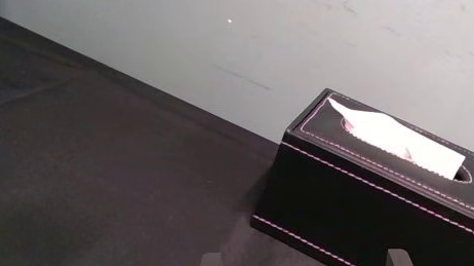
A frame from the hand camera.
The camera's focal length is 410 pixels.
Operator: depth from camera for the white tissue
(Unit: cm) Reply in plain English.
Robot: The distance between the lens and the white tissue is 34.0 centimeters.
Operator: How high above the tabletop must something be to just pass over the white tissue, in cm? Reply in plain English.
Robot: The top of the white tissue is 10.6 centimeters above the tabletop.
